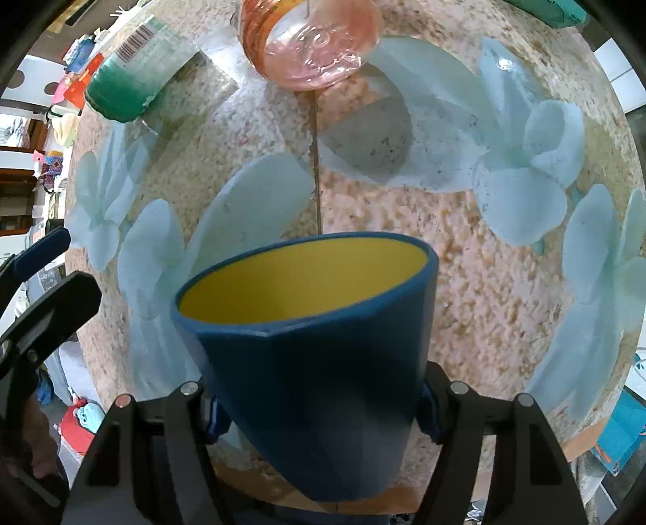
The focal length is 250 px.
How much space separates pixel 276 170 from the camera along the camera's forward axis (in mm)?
118

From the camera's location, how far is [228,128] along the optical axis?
119 millimetres

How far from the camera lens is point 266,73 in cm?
7.8

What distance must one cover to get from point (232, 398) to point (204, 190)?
11.8 centimetres

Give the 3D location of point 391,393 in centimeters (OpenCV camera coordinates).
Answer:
(1.8, 3.2, 5.9)

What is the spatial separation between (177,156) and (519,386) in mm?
265

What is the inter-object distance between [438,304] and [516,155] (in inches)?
3.79

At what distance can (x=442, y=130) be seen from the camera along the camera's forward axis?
10.1 cm

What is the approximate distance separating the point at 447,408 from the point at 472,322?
5.9 centimetres

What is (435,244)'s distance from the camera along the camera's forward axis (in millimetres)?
110

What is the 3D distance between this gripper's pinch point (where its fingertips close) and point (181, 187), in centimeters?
12.8

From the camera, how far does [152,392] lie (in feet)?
0.532

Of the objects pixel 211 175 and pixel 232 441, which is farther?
pixel 232 441

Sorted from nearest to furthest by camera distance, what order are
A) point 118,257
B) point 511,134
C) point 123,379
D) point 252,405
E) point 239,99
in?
point 252,405, point 511,134, point 239,99, point 118,257, point 123,379

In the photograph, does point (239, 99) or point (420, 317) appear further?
point (239, 99)

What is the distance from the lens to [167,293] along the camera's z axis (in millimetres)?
141

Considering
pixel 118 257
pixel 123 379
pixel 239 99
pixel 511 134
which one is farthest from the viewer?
pixel 123 379

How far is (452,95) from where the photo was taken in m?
0.096

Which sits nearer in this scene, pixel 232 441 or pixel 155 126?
pixel 155 126

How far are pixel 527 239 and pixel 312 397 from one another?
13.0 cm

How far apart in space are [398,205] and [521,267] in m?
0.077

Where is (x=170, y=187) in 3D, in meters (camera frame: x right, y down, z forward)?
(-0.100, -0.056, 0.131)

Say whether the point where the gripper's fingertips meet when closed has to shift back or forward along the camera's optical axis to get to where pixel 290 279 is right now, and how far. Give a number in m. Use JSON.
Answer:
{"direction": "back", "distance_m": 0.024}

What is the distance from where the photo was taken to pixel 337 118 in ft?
0.358

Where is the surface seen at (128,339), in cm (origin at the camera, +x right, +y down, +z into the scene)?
(-16.8, 5.6, 15.8)

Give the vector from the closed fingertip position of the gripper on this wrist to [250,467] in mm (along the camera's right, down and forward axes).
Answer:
(-63, 126, 25)

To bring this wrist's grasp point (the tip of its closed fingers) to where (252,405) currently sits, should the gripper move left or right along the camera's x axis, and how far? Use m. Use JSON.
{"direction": "left", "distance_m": 0.019}
